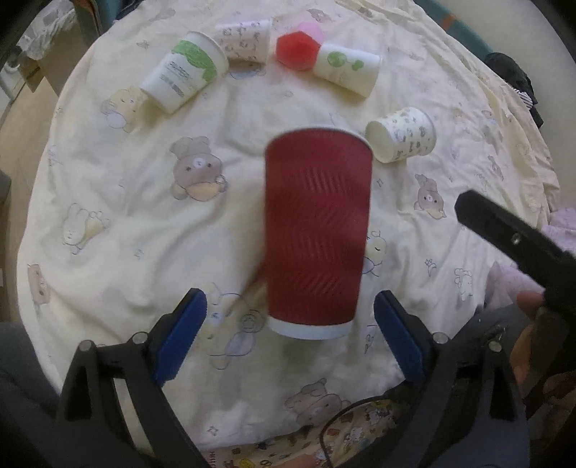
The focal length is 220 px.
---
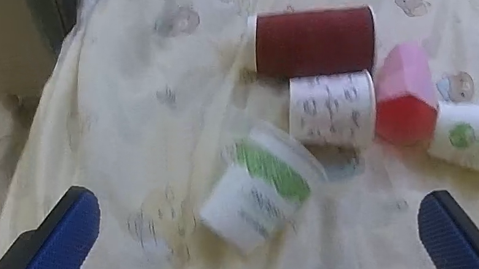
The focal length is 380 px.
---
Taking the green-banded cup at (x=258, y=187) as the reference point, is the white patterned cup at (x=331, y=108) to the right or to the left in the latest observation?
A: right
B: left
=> A
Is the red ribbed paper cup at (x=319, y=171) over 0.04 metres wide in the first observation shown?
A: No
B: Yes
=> B
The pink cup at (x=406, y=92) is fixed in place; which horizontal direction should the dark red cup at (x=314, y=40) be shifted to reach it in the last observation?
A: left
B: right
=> B
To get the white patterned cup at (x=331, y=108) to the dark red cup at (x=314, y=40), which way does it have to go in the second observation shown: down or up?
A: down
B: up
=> B
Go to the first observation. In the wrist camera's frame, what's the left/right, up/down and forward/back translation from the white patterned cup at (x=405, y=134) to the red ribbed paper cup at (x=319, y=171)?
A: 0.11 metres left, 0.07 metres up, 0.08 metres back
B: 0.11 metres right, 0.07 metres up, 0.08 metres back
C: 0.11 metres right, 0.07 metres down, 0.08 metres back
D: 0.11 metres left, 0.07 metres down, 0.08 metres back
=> D
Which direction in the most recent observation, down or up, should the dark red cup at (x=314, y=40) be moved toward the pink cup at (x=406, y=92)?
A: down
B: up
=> A
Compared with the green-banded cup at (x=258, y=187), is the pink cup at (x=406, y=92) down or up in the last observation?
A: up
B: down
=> A
